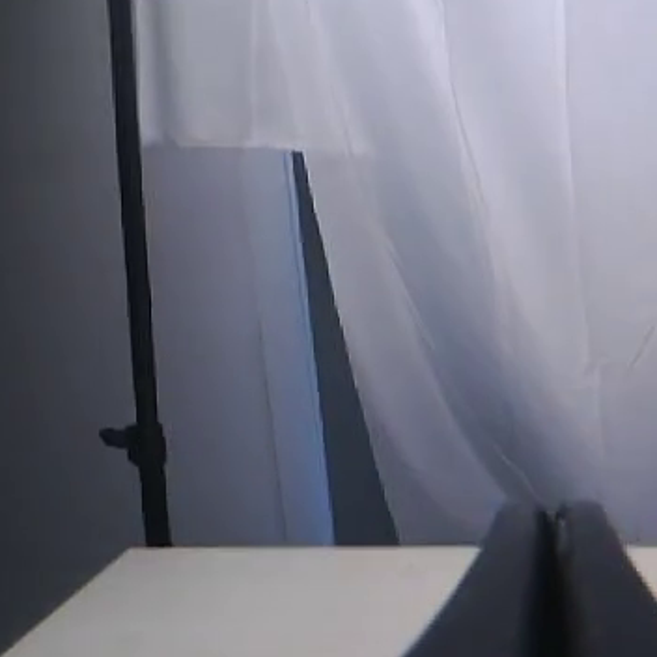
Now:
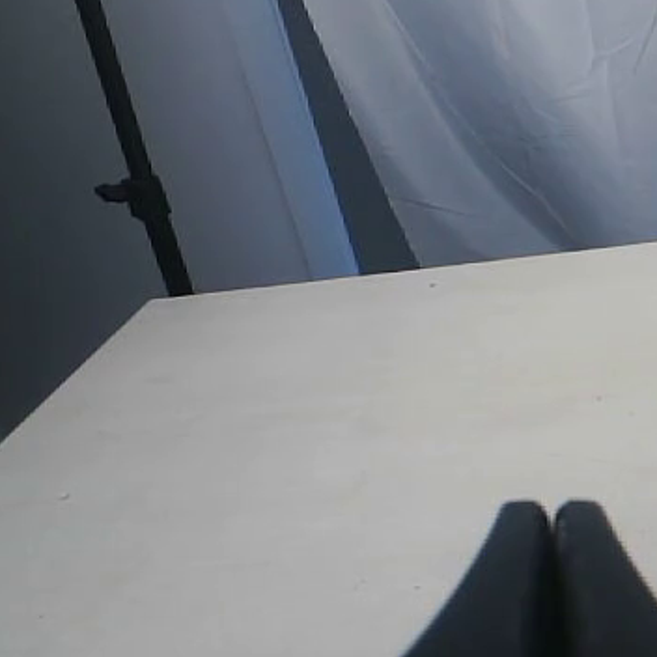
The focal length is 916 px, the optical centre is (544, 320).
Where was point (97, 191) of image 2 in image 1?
[101, 434]
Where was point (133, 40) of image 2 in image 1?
[163, 287]
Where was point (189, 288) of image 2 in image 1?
[167, 539]
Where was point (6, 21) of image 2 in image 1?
[50, 259]
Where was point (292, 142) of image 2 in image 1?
[292, 396]
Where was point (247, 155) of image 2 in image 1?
[246, 402]
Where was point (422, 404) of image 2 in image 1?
out of view
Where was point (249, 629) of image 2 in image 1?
out of view
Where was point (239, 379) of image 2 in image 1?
[210, 651]
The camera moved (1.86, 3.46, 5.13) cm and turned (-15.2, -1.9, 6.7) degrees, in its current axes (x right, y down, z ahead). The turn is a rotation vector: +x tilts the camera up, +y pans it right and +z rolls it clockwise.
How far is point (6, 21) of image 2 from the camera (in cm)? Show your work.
Same point in image 1: (50, 259)
Lens distortion: too large to triangulate
Depth: about 101.2 cm
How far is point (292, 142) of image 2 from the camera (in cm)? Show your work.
Same point in image 1: (292, 396)
Lens distortion: small
Without the rotation = (292, 396) rotated by (15.2, 1.9, -6.7) degrees = (319, 179)
Shift in y = 179 - 142 = 37 px
Pixels from centre = 179 - 320 = -141 px
Depth = (focal length * move down - pixels from centre * move ahead) / shift = (916 * 3.46 - (-141) * 5.13) / 37 = (3169.36 - (-723.33)) / 37 = 3892.69 / 37 = 105.2 cm
